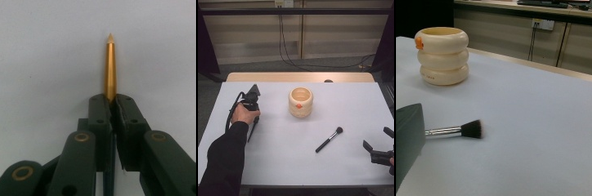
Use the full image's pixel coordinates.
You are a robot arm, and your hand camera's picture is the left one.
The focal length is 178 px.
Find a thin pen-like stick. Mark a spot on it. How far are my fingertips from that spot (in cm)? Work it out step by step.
Where the fingertips would meet: pixel (108, 110), depth ~ 11.4 cm
Thin pen-like stick: pixel (110, 64), depth ~ 9.9 cm
Forward = object depth - fingertip depth = 9.9 - 11.4 = -1.5 cm
Right of the fingertips ~ 0.0 cm
Down from the fingertips ~ -2.6 cm
Straight-line distance = sqrt(forward**2 + right**2 + down**2) = sqrt((-1.5)**2 + 0.0**2 + (-2.6)**2) = 3.0 cm
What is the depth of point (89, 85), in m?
0.102
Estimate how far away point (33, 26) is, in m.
0.094
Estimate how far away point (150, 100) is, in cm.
10.7
